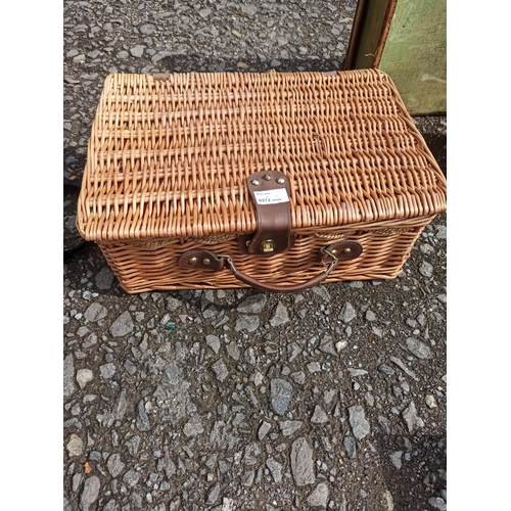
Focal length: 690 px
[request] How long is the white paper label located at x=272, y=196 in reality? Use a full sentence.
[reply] Measured along its longest side, the white paper label located at x=272, y=196 is about 3.6 centimeters.
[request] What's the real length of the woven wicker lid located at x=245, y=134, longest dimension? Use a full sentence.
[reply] The real-world length of the woven wicker lid located at x=245, y=134 comes to approximately 40.4 centimeters.
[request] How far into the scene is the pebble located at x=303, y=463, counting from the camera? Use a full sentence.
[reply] Along the camera's viewing axis, the pebble located at x=303, y=463 is 82.1 centimeters out.
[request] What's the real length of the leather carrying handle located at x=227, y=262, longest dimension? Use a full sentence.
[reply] In real life, the leather carrying handle located at x=227, y=262 is about 21.8 centimeters long.
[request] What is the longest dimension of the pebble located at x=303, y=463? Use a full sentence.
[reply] A ruler laid along the pebble located at x=303, y=463 would read about 5.6 centimeters.
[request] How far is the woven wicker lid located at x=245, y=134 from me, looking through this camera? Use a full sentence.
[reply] The distance from the camera to the woven wicker lid located at x=245, y=134 is 84.9 centimeters.
